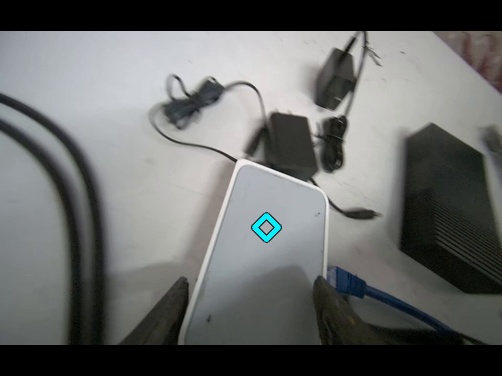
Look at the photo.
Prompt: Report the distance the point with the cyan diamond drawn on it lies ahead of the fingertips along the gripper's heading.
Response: Roughly 2.1 cm.

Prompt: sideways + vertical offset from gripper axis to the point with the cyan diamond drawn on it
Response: 1.1 cm right / 1.9 cm up.

